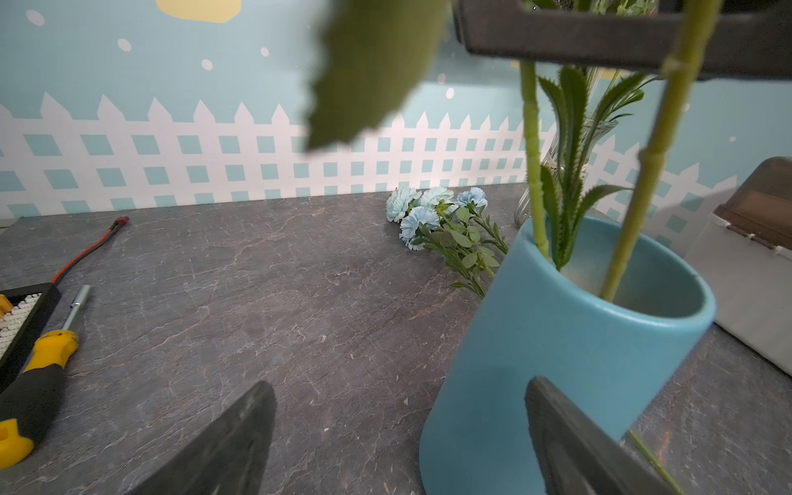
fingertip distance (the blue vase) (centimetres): 7
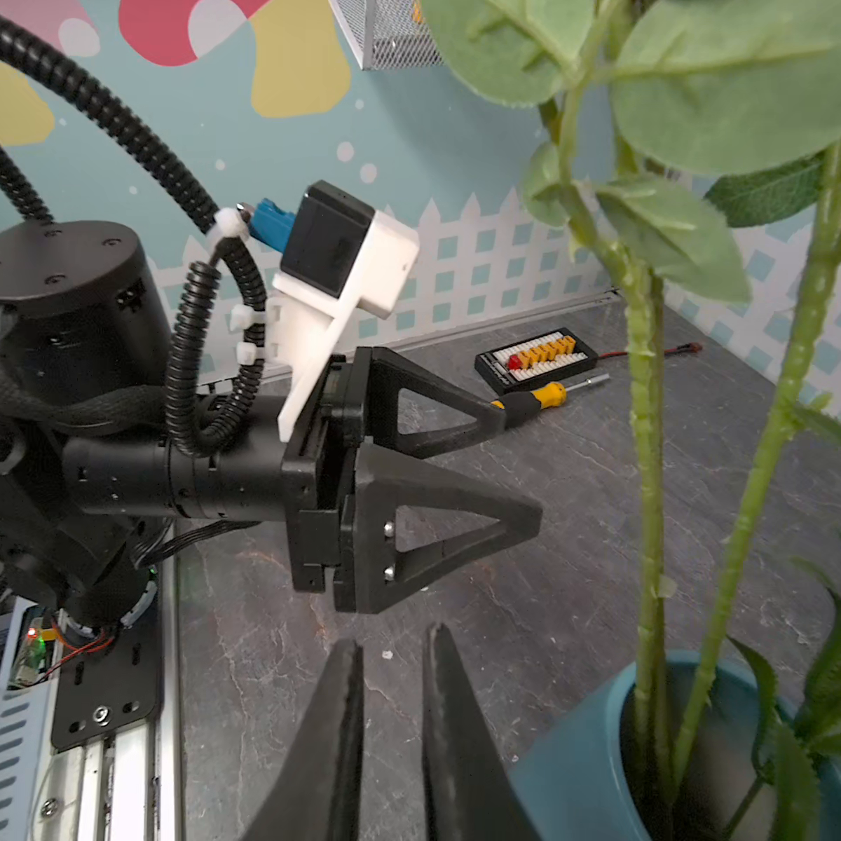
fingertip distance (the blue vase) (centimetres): 11
